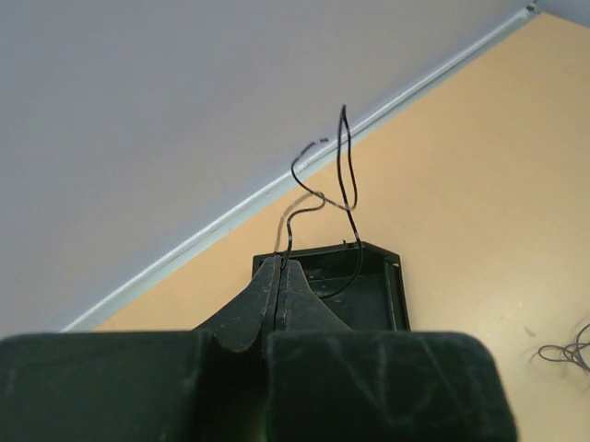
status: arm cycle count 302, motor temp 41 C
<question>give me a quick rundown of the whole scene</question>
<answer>A dark gripper is at the bottom of the frame, over a light wood-coloured surface with a plain grey area beyond its edge. A thin black cable loops up above the gripper, in front of a black open container. Another bit of tangled dark wire lies on the surface at the right edge.</answer>
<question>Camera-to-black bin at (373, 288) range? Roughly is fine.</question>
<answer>47cm</answer>
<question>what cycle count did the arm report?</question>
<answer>302 cycles</answer>
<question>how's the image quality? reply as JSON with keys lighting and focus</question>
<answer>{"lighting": "soft indoor light, gripper in shadow", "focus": "slightly soft"}</answer>
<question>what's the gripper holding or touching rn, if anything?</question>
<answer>Looks like a thin dark cable</answer>
